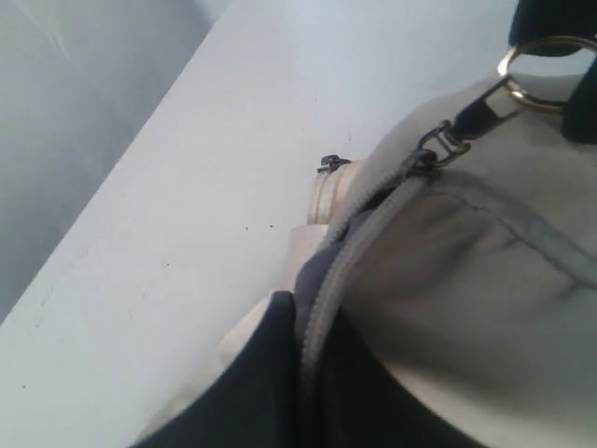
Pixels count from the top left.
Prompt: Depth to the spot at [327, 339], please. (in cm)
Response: 9.0

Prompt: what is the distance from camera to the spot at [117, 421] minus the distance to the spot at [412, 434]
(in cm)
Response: 27.5

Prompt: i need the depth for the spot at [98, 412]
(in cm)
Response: 34.5

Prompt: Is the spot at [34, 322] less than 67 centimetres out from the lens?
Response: Yes.

